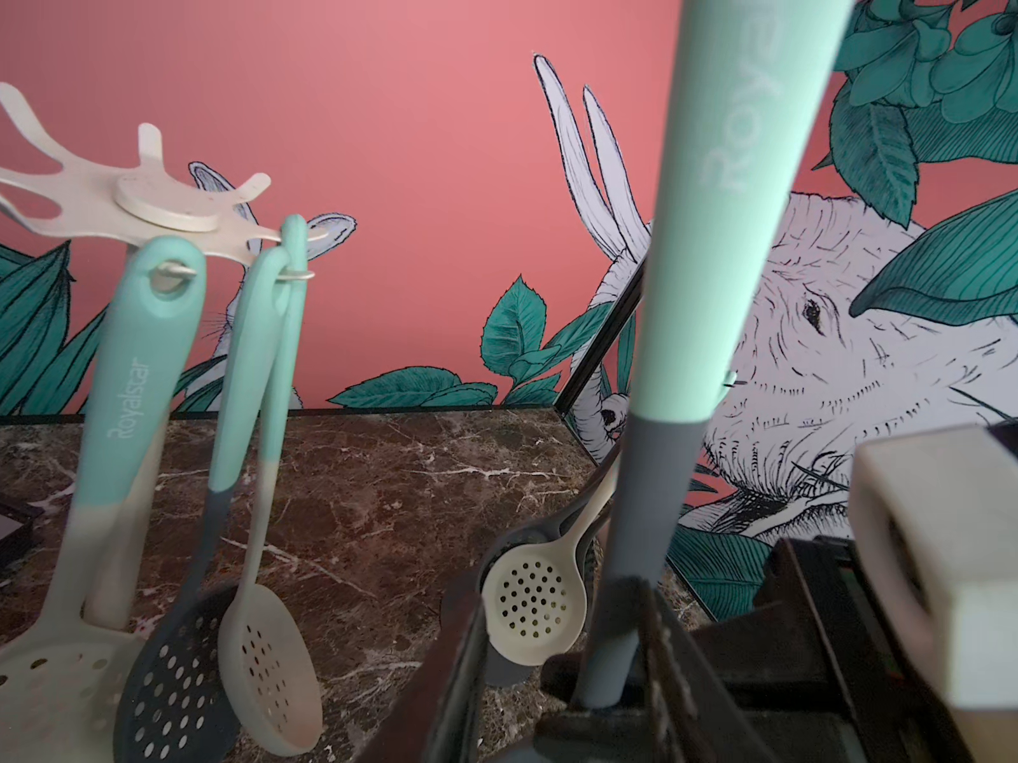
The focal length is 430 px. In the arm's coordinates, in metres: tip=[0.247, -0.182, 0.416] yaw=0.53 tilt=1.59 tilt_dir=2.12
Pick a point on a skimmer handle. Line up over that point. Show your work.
Skimmer handle: pixel (706, 263)
Where the gripper would land: (559, 612)
Error right in the picture ≈ -0.019 m (as if seen from straight overhead; perspective puts the point's pixel right of the landing spot)
Error up in the picture ≈ -0.007 m (as if seen from straight overhead; perspective puts the point's pixel above the landing spot)
Picture right, in the arm's axes = (cos(yaw), sin(yaw)) = (cos(0.53), sin(0.53)) = (0.863, 0.506)
Picture up, in the arm's axes = (-sin(yaw), cos(yaw)) = (-0.506, 0.863)
Move = error right · picture right + error up · picture up = -0.019 · (0.863, 0.506) + (-0.007) · (-0.506, 0.863) = (-0.013, -0.016) m
Goal = tip + move = (0.247, -0.182) + (-0.013, -0.016) = (0.234, -0.198) m
Distance to move = √((-0.013)² + (-0.016)²) = 0.021 m
Lined up to begin with (within 0.02 m)? 0.021 ≥ 0.02, so no
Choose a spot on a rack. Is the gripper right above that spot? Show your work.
Rack: pixel (168, 211)
Where the gripper would land: (559, 612)
Error right in the picture ≈ -0.139 m
Error up in the picture ≈ 0.073 m
Picture right, in the arm's axes = (cos(yaw), sin(yaw)) = (cos(0.53), sin(0.53)) = (0.863, 0.506)
Picture up, in the arm's axes = (-sin(yaw), cos(yaw)) = (-0.506, 0.863)
Move = error right · picture right + error up · picture up = -0.139 · (0.863, 0.506) + 0.073 · (-0.506, 0.863) = (-0.157, -0.007) m
Goal = tip + move = (0.247, -0.182) + (-0.157, -0.007) = (0.090, -0.189) m
Distance to move = √((-0.157)² + (-0.007)²) = 0.157 m
Lined up (within 0.02 m)? 0.157 ≥ 0.02, so no
